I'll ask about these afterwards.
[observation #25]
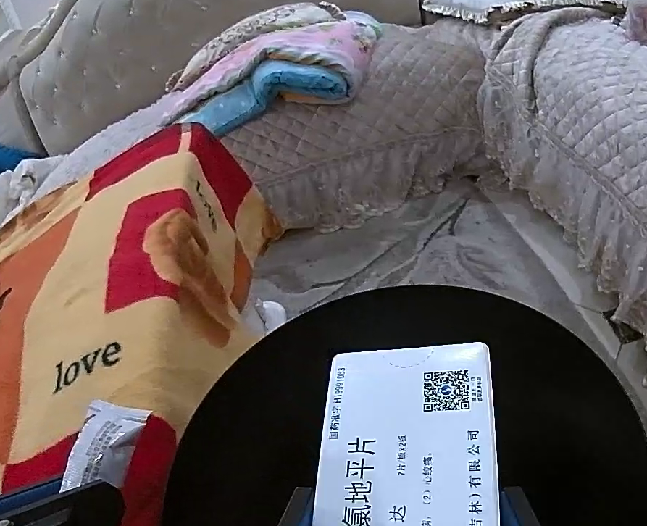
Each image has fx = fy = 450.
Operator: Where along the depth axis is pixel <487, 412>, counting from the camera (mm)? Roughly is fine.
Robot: 100 millimeters
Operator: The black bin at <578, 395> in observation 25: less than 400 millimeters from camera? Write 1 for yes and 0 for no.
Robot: 1
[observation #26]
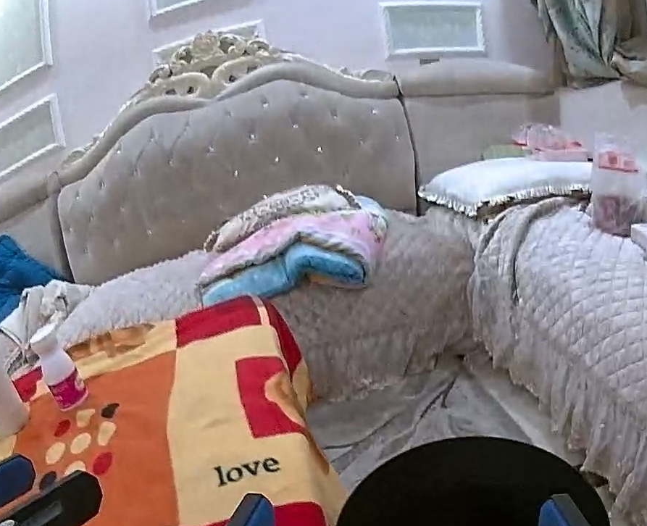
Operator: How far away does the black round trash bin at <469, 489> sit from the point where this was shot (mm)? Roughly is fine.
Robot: 334 millimeters
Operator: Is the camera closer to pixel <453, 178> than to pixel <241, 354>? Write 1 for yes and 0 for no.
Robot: 0
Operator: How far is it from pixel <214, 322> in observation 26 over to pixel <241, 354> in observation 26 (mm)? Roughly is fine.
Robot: 137 millimeters
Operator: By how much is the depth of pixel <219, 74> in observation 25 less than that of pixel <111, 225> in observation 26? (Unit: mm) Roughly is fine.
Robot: 712 millimeters
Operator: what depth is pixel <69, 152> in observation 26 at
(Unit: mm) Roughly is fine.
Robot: 1776 millimeters
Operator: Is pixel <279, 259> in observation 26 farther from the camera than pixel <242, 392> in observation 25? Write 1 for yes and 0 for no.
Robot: 1
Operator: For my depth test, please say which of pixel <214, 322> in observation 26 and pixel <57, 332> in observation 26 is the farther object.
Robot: pixel <57, 332> in observation 26
